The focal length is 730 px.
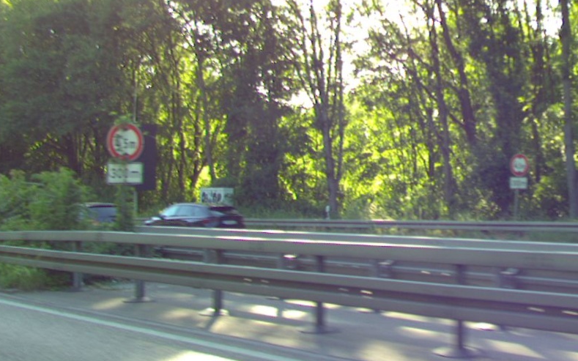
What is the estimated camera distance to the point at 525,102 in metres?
35.0

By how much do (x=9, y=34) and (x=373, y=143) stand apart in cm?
2329

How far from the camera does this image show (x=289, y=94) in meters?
48.8

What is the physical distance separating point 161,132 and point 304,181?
396 inches

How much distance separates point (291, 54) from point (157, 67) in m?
9.04

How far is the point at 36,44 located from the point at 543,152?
102 feet

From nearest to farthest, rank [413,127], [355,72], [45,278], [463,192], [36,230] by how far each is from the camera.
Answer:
[45,278]
[36,230]
[463,192]
[413,127]
[355,72]

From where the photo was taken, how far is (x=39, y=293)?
511 inches

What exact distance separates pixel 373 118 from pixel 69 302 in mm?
31171

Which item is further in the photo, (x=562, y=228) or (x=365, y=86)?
(x=365, y=86)

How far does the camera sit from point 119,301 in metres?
11.9

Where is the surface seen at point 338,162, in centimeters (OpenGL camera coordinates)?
(259, 88, -3711)

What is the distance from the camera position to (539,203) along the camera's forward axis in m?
28.8

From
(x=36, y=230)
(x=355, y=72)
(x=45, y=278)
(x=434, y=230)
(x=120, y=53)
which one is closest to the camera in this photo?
(x=45, y=278)

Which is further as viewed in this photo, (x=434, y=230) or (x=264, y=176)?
(x=264, y=176)

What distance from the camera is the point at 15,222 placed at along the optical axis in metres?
16.5

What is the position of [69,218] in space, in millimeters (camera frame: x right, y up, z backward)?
(-3887, -674, -14068)

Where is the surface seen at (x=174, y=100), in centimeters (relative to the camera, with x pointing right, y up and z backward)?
(-681, 477, -4673)

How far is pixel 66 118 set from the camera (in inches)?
1777

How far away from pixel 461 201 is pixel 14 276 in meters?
24.5

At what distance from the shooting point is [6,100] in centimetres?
5275

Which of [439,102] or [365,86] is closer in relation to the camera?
[439,102]

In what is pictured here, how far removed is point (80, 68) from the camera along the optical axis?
44.4 metres
